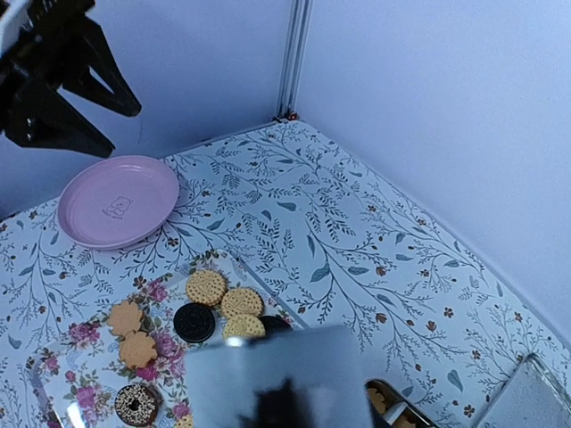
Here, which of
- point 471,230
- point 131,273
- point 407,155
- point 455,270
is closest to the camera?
point 131,273

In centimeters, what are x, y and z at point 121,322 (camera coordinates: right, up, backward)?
(-18.1, -12.1, -28.5)

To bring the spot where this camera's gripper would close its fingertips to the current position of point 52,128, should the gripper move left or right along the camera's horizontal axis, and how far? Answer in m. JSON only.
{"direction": "left", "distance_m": 0.162}

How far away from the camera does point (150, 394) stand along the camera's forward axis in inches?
9.35

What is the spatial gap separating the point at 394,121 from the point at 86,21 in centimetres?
50.0

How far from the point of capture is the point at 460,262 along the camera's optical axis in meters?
0.436

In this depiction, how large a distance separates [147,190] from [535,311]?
681 mm

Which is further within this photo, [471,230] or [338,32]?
[338,32]

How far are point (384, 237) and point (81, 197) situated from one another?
1.602 ft

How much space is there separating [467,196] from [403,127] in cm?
16.9

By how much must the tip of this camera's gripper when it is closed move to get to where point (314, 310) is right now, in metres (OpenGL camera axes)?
(0.032, -0.067, -0.259)

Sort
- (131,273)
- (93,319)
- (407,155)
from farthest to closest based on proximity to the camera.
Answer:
(407,155)
(131,273)
(93,319)

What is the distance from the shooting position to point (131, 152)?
0.546 m

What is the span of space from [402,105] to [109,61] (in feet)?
1.540

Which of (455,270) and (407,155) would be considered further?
(407,155)

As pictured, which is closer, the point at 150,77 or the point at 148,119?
the point at 150,77

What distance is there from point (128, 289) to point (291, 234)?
0.769 feet

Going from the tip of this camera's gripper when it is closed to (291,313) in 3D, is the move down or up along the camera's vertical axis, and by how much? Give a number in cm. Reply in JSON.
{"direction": "down", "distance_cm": 6.8}

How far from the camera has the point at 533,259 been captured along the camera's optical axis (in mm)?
383

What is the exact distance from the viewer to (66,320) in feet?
0.932

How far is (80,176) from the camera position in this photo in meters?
0.422

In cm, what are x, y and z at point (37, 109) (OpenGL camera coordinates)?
(-14.3, 5.9, -12.7)

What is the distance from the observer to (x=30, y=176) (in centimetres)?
41.9

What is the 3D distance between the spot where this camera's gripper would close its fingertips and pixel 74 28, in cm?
23.3

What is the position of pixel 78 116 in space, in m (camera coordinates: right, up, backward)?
(-0.129, 0.059, -0.151)

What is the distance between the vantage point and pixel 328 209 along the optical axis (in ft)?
1.579

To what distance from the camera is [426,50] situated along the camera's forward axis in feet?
1.352
